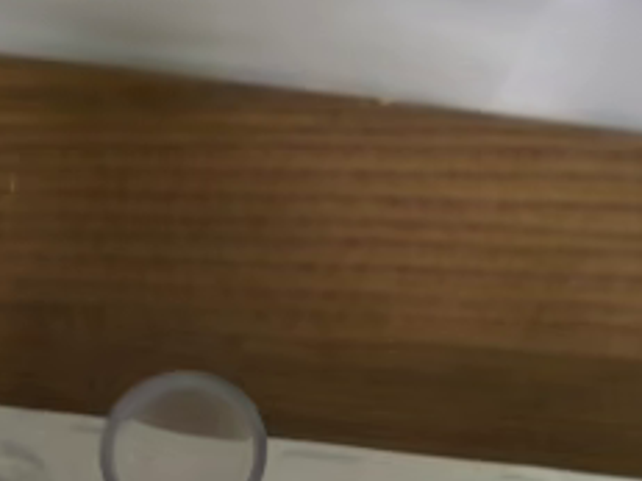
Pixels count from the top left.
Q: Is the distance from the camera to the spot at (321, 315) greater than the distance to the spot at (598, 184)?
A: Nope
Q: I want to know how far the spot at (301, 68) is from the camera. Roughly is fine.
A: About 28 centimetres.
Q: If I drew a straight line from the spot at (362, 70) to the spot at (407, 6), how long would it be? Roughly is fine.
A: Around 3 centimetres.
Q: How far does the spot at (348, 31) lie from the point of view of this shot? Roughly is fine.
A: Somewhere near 26 centimetres.
